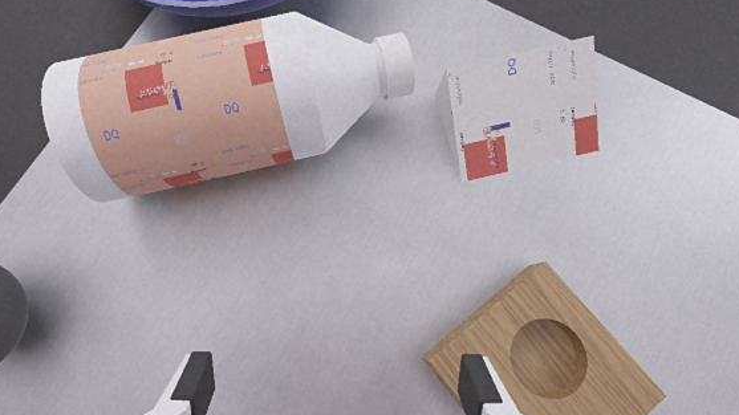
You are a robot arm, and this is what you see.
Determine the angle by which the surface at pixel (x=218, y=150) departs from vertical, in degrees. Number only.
28

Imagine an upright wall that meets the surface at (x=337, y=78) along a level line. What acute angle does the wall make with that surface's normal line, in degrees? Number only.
43

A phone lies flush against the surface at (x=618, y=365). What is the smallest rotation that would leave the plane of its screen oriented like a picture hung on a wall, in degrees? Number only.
90

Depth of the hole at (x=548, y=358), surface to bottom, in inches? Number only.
0.4

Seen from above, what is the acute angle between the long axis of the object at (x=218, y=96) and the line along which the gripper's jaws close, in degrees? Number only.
13

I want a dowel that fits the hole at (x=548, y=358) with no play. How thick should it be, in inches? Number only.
1.3

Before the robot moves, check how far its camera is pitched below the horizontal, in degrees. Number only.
77

